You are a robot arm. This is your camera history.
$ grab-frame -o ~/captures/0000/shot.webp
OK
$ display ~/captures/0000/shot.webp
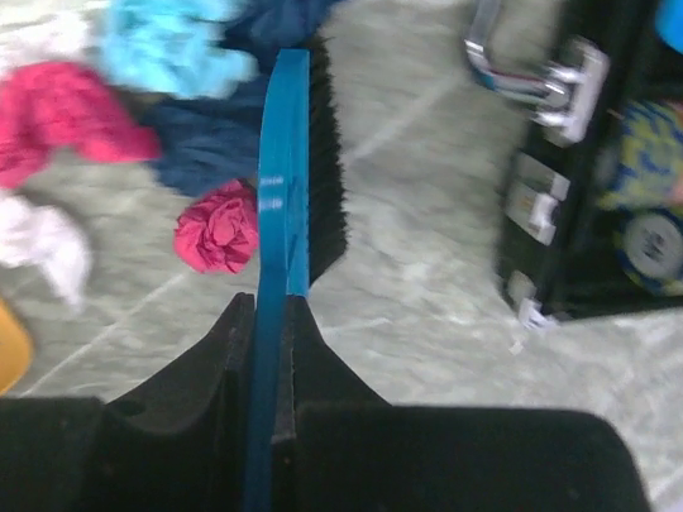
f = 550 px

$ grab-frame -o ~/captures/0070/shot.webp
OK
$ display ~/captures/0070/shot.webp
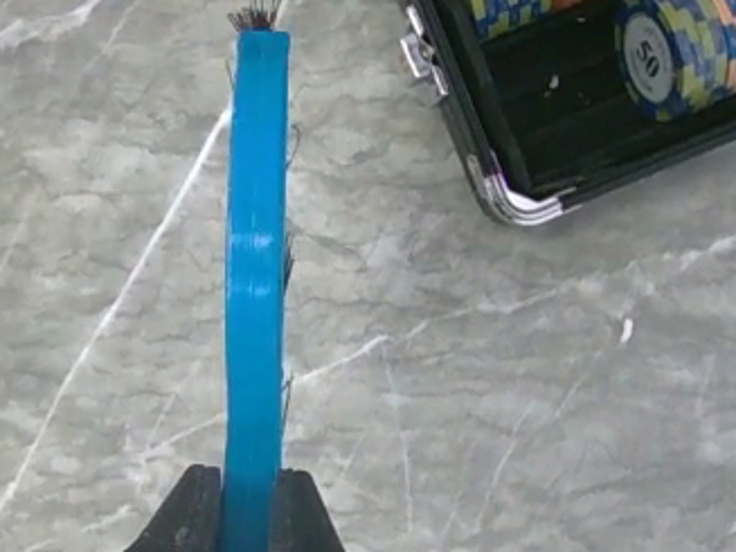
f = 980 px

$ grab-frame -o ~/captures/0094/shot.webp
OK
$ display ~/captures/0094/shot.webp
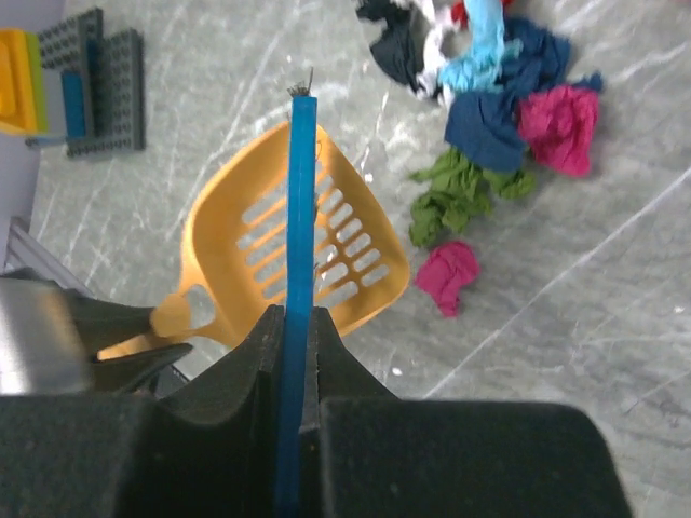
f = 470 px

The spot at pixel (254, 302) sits 27.2 cm from the camera.
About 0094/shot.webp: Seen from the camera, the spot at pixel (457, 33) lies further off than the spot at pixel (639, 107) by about 5.1 cm.
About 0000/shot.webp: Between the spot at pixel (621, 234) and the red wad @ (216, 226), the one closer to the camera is the red wad @ (216, 226).
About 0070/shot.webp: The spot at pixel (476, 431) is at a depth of 33.9 cm.
